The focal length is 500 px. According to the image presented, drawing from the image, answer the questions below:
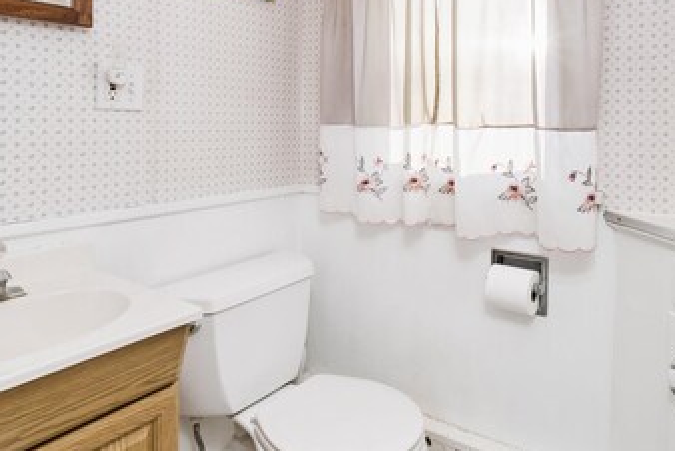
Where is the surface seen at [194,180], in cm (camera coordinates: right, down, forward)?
(-42, -15, 158)

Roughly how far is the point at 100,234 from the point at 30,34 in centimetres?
51

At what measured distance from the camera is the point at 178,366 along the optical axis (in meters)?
1.12

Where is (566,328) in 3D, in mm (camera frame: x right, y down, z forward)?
(647, 280, 1386)

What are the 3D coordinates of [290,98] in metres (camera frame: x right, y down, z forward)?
(-0.16, -0.48, 1.83)

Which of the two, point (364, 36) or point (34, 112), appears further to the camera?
point (364, 36)

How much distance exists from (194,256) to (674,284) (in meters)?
1.29

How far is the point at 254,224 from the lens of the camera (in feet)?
5.83

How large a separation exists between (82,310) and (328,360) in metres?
0.94

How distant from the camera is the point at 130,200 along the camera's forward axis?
145 cm

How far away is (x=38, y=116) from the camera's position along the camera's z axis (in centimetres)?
124

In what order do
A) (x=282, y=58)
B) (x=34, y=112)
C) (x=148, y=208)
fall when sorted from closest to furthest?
(x=34, y=112)
(x=148, y=208)
(x=282, y=58)

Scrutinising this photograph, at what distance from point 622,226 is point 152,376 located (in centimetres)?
113

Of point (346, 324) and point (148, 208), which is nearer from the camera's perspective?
point (148, 208)

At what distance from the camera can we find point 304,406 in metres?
1.42

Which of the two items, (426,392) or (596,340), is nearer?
(596,340)

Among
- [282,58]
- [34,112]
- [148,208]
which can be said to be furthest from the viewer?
[282,58]

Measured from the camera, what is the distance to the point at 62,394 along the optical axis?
0.94 m

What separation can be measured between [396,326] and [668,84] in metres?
1.11

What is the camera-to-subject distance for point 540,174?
1296 mm

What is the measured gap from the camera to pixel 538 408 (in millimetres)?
1475

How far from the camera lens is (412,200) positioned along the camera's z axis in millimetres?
1550

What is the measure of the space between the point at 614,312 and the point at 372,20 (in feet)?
3.63
